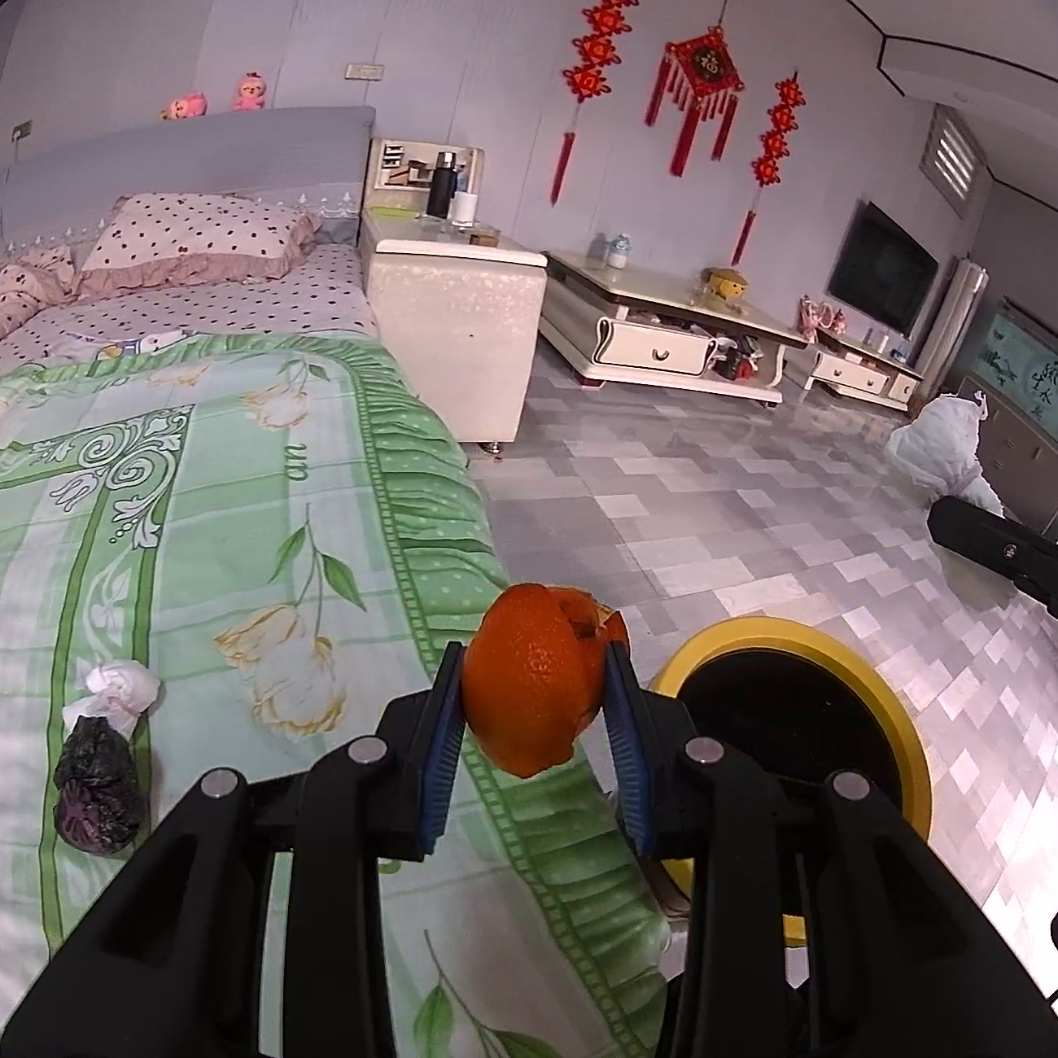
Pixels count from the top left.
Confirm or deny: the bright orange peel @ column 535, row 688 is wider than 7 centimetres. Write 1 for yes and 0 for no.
0
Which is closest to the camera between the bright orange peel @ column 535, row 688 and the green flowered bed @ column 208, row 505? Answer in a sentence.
Measured from the camera, the closer of the bright orange peel @ column 535, row 688 and the green flowered bed @ column 208, row 505 is the bright orange peel.
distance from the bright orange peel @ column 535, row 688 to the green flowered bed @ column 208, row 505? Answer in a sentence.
A string stretched from the bright orange peel @ column 535, row 688 to the green flowered bed @ column 208, row 505 would measure 0.431 metres.
